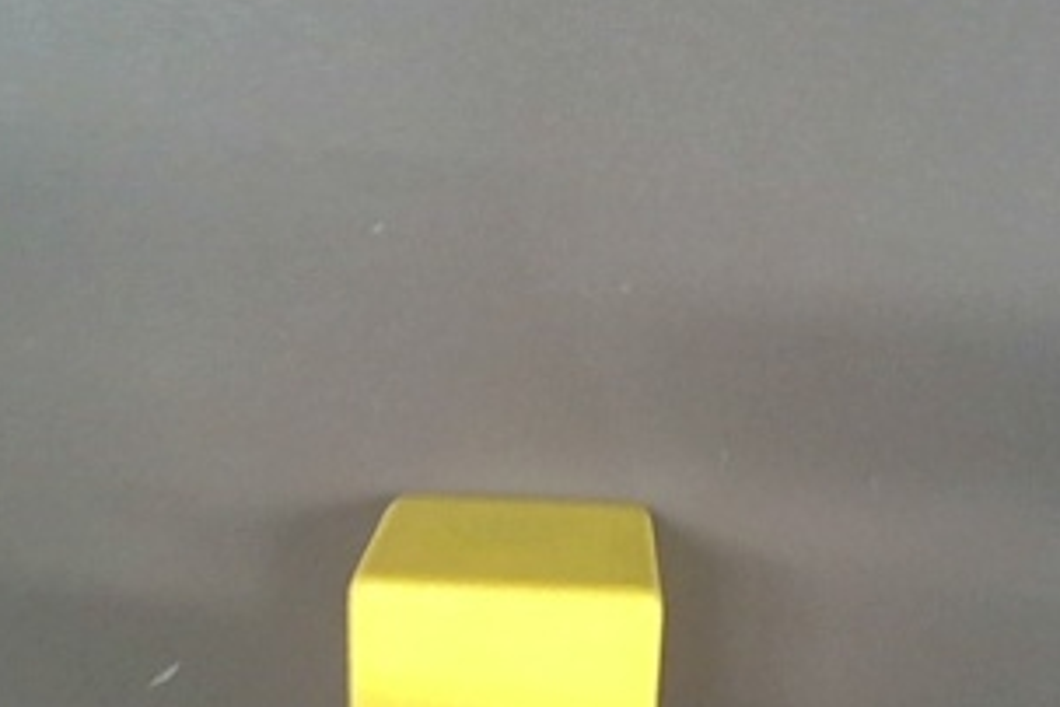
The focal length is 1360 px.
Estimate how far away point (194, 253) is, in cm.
24.7
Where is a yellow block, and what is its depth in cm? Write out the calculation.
Location: (505, 614)
Edges: (351, 677), (655, 688)
Size in pixels = sqrt((655 - 351)**2 + (688 - 677)**2) = 304 px
Real size ~ 4.8 cm
Depth = focal length * real size / size in pixels = 1360 * 4.8 / 304 = 21.5 cm
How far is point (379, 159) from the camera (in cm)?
24.1
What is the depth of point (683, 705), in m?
0.270
